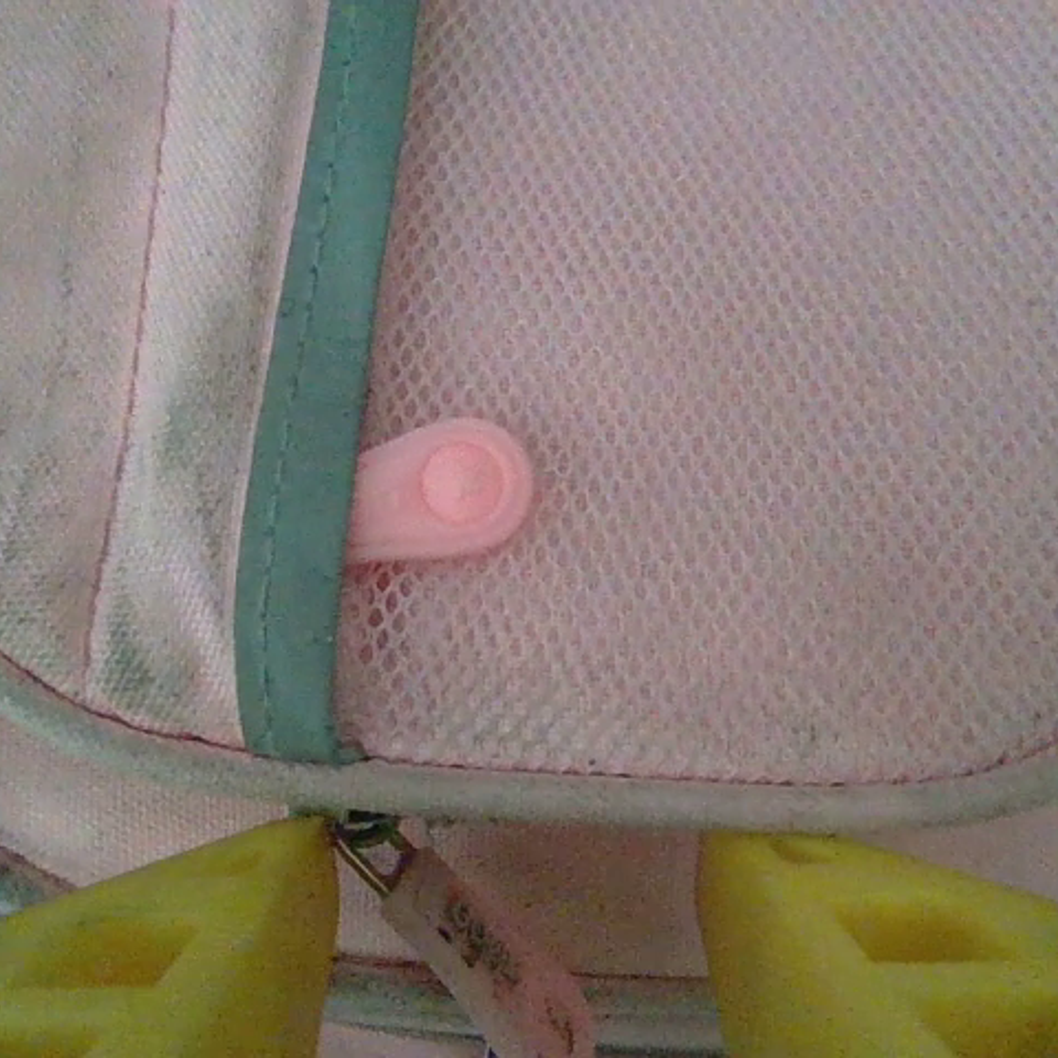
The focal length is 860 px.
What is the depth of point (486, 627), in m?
0.084
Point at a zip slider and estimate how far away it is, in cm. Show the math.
Pixel: (508, 981)
Edge pixels: (430, 967), (505, 906)
Apparent size = √((505 - 430)² + (967 - 906)²) = 97 px
Real size ≈ 1.0 cm
Distance = focal length × real size / apparent size = 860 × 1.0 / 97 = 8.9 cm
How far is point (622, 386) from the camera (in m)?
0.085
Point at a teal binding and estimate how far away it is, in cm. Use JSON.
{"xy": [347, 166], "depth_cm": 8.5}
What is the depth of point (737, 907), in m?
0.076
